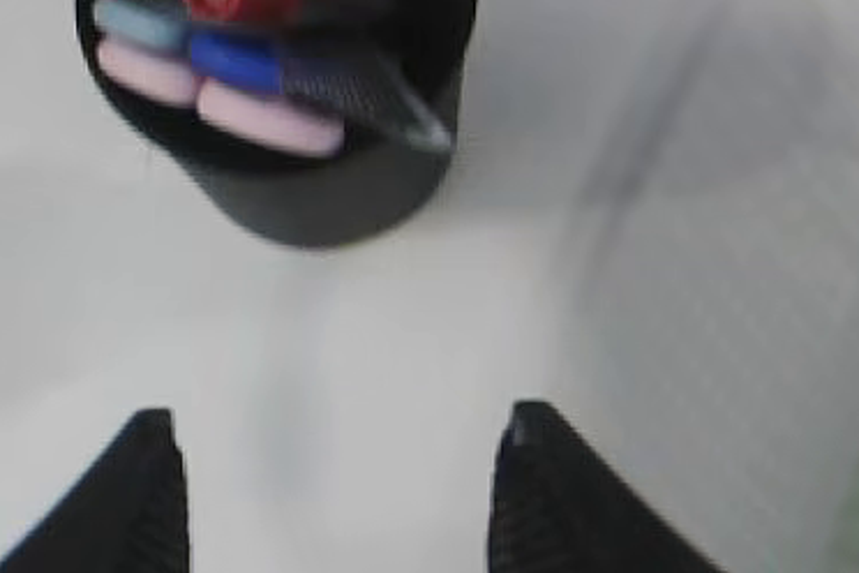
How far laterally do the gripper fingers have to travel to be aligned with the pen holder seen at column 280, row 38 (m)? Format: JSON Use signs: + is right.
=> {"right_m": -0.008}
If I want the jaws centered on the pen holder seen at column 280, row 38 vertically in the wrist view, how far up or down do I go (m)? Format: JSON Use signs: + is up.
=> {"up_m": 0.012}
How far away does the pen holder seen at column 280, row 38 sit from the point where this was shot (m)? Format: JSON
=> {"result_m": 0.217}
